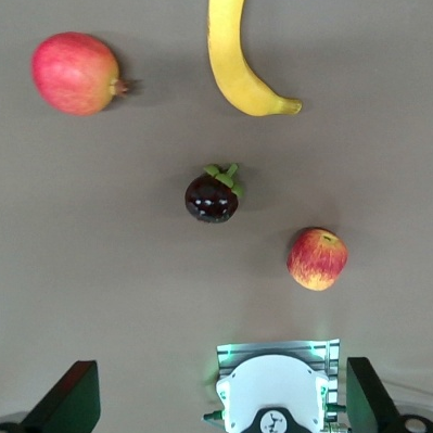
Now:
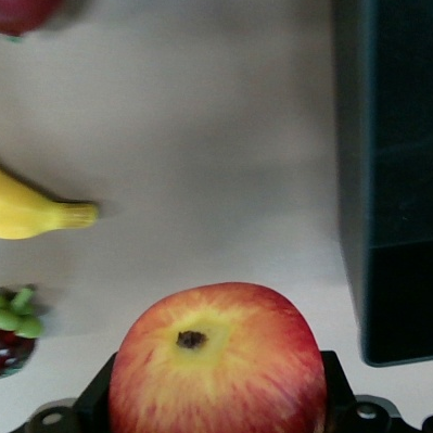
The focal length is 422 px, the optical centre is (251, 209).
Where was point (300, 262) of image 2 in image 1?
[420, 158]
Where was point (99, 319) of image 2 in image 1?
[272, 197]
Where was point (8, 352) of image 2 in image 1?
[226, 202]
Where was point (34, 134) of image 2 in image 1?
[277, 49]
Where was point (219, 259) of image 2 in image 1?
[367, 152]
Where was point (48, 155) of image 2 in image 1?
[280, 64]
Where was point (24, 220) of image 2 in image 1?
[264, 103]
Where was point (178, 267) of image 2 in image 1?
[338, 156]
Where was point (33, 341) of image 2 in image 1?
[236, 201]
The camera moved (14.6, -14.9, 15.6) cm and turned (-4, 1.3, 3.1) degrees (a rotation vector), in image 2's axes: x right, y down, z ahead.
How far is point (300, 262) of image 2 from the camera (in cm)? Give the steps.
In image 1: (420, 158)
Lens distortion: small
Without the rotation = (420, 158) rotated by (4, -1.3, -3.1) degrees = (407, 120)
Parallax in y = 120 - 262 = -142 px
Pixels from centre = 120 - 209 = -89 px
Depth = (focal length * move down - pixels from centre * move ahead) / parallax = (422 * (-14.9) - (-89) * 15.6) / (-142) = (-6287.8 - (-1388.4)) / (-142) = -4899.4 / (-142) = 34.5 cm
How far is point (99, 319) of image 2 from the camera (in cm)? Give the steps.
In image 1: (272, 197)
Lens distortion: small
Without the rotation = (272, 197) rotated by (4, -1.3, -3.1) degrees = (261, 167)
Parallax in x = 261 - 99 = 162 px
Pixels from centre = 261 - 251 = 10 px
Depth = (focal length * move right - pixels from centre * move ahead) / parallax = (422 * 14.6 - 10 * 15.6) / 162 = (6161.2 - 156) / 162 = 6005.2 / 162 = 37.1 cm
